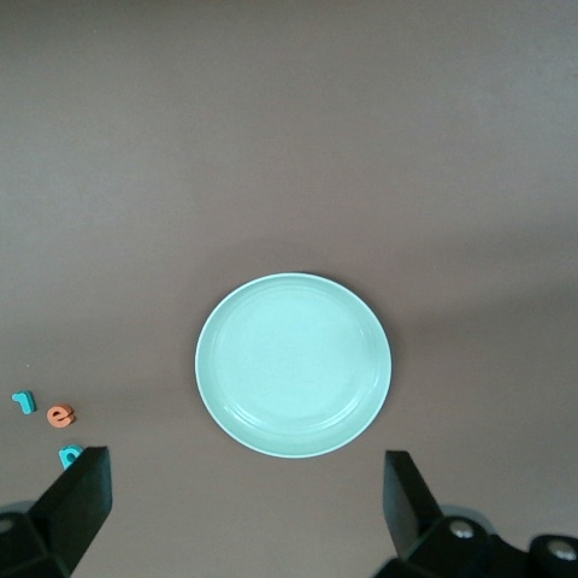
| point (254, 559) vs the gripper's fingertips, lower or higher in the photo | lower |
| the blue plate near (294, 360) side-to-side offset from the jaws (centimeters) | right by 3 |
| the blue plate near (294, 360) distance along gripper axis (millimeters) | 322 |
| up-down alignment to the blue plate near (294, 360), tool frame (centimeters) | down by 5 |
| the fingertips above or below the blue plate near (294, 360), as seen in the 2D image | below |
